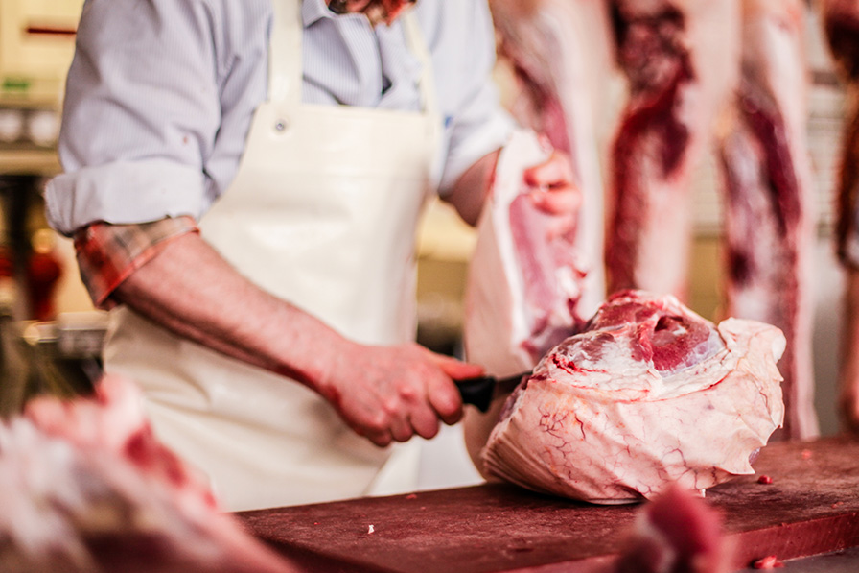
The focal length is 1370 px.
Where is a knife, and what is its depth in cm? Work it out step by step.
Position in the image: (487, 389)
Endpoints: (460, 394), (530, 372)
Size in the image = √((530 − 460)² + (394 − 372)²) = 73 px
Actual size ≈ 6.5 cm
Distance = focal length × actual size / size in the image = 1370 × 6.5 / 73 = 122.0 cm
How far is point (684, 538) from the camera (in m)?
0.764
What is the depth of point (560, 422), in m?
1.060
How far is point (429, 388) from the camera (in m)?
1.217
